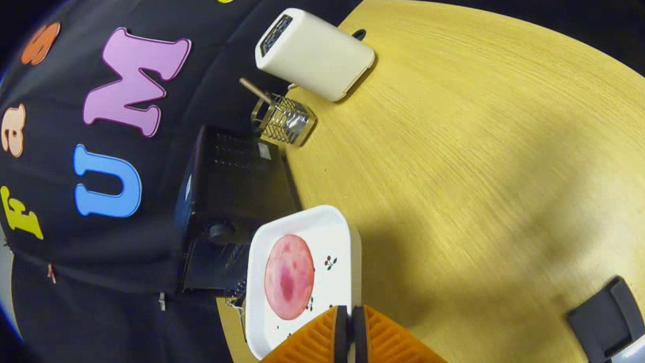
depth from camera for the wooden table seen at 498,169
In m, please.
about 0.212 m
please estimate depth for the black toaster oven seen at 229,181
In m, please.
about 0.389 m
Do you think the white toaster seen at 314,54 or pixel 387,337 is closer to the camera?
pixel 387,337
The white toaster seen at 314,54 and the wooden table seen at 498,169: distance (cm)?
about 29.6 cm
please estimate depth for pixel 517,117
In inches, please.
about 8.0 in
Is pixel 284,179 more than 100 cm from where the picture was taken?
no
